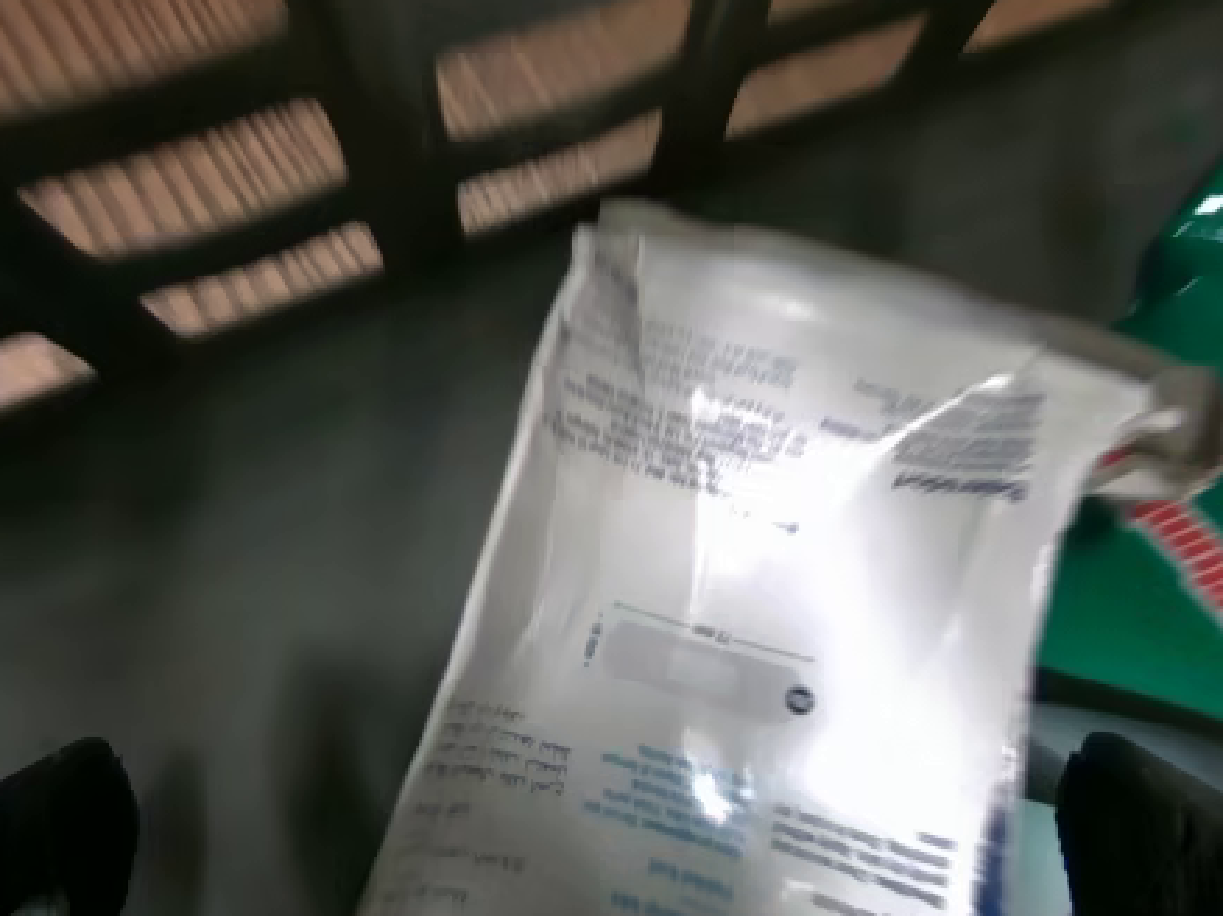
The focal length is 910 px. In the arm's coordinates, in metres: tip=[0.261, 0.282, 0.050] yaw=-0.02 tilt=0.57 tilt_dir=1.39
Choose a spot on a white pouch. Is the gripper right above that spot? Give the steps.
White pouch: pixel (819, 437)
Where the gripper would land: (588, 774)
Error right in the image ≈ 0.028 m
Error up in the image ≈ 0.040 m
Image right, in the arm's axes = (cos(yaw), sin(yaw)) = (cos(-0.02), sin(-0.02)) = (1.000, -0.020)
Image up, in the arm's axes = (-sin(yaw), cos(yaw)) = (0.020, 1.000)
Move = error right × image right + error up × image up = 0.028 × (1.000, -0.020) + 0.040 × (0.020, 1.000) = (0.029, 0.039) m
Target = tip + move = (0.261, 0.282) + (0.029, 0.039) = (0.290, 0.321) m
Distance to move = √(0.029² + 0.039²) = 0.049 m
Lined up (within 0.02 m)? 0.049 ≥ 0.02, so no
